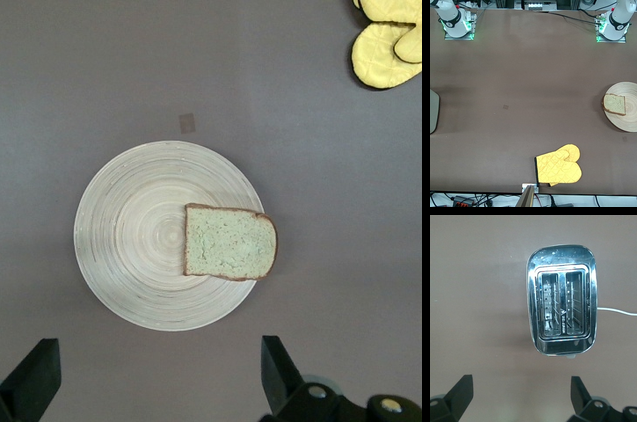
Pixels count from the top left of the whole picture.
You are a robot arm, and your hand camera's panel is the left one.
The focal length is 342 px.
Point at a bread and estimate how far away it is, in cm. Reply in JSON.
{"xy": [230, 242], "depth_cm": 52.1}
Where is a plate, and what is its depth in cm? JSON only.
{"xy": [138, 245], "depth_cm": 56.4}
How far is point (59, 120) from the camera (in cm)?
55.6
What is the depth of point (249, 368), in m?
0.59
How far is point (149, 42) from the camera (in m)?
0.54
